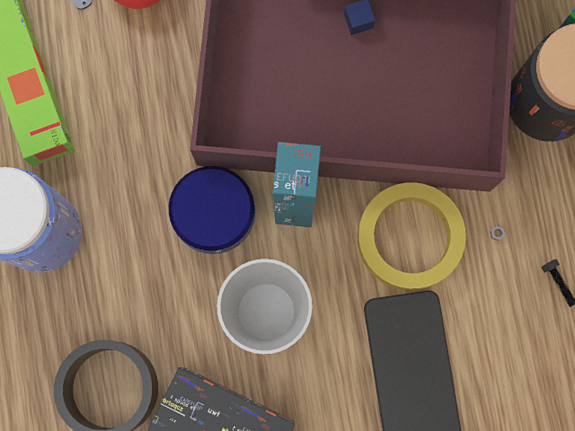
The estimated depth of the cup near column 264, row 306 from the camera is 1035 mm.
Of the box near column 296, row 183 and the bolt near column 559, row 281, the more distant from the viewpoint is the bolt.
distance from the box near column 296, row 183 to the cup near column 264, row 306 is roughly 200 mm
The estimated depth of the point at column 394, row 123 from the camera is 1065 mm.
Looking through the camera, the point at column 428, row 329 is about 1027 mm away.
